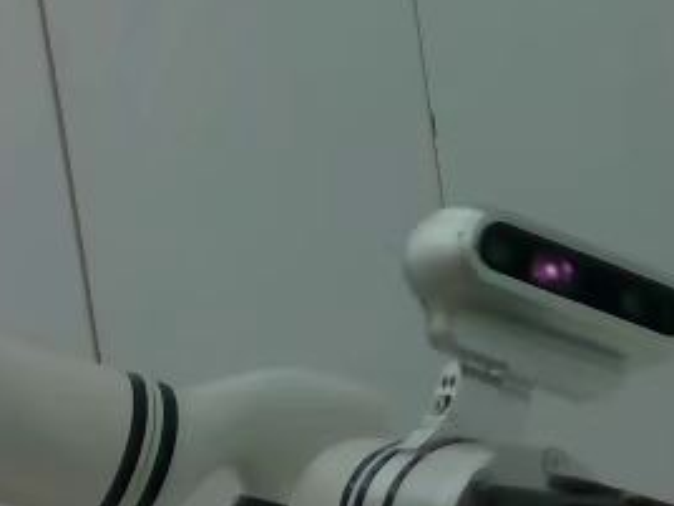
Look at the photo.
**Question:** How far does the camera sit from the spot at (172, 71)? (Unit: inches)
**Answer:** Approx. 52.0 inches.

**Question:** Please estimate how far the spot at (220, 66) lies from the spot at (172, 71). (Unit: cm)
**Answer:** Approx. 4.1 centimetres.

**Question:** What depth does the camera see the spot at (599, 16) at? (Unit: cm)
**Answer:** Approx. 127.7 centimetres.

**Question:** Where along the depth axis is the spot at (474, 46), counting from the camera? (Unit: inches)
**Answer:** Approx. 50.8 inches.

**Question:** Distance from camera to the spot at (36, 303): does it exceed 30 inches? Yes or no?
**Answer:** Yes.

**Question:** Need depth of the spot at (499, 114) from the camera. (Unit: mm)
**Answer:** Approx. 1291 millimetres.

